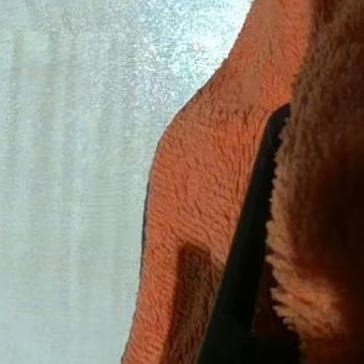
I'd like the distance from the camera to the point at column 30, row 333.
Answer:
26 centimetres.
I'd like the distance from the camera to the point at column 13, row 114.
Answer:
25 centimetres.
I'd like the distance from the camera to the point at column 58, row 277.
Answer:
26 centimetres.
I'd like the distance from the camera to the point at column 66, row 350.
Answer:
26 centimetres.
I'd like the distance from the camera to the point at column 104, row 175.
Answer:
25 centimetres.
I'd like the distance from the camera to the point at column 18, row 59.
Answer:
25 centimetres.
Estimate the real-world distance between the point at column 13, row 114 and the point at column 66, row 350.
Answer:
9 centimetres.
